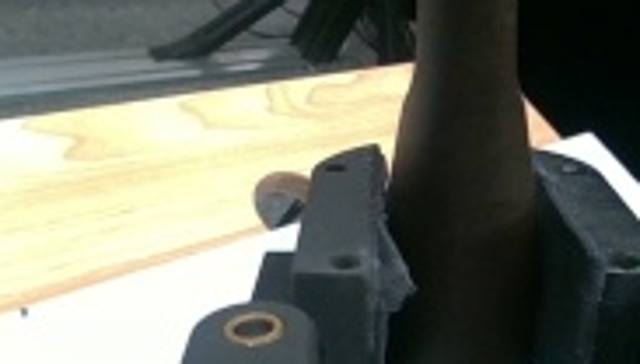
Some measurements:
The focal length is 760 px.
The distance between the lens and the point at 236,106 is 0.42 m.
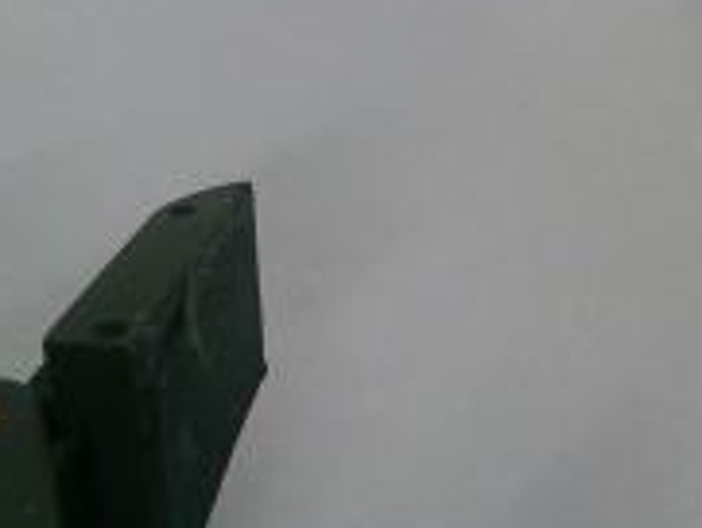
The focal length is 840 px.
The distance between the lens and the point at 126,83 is 0.17 m.
